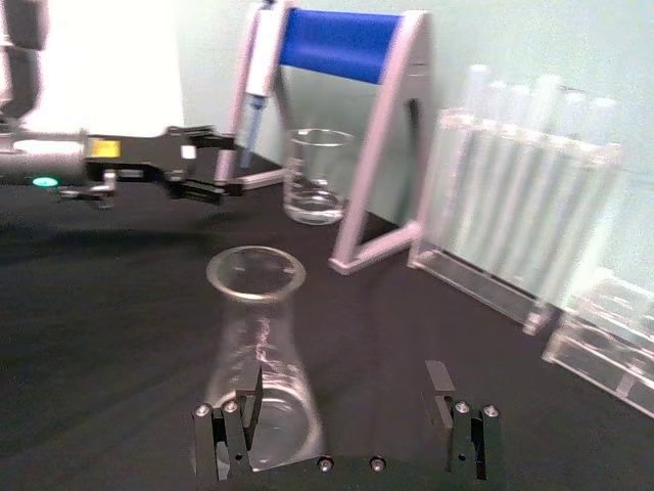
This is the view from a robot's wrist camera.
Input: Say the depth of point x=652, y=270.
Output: About 370 millimetres.
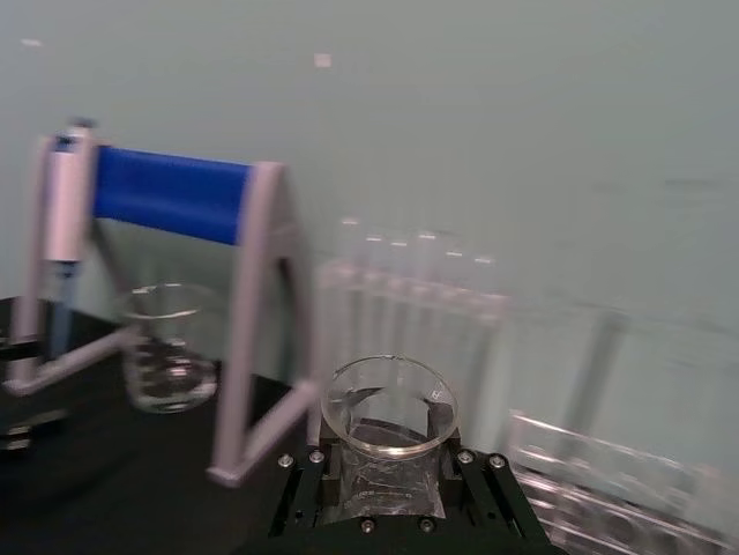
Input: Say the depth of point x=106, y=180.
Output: About 440 millimetres.
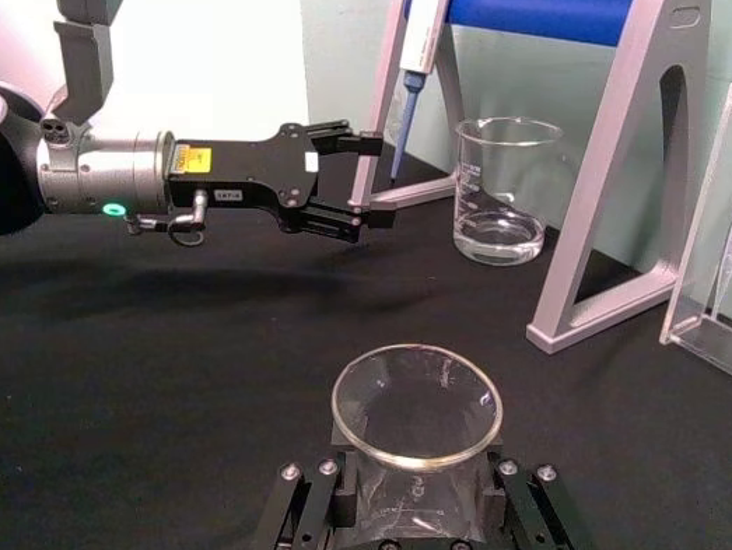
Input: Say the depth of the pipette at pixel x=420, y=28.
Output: About 472 millimetres.
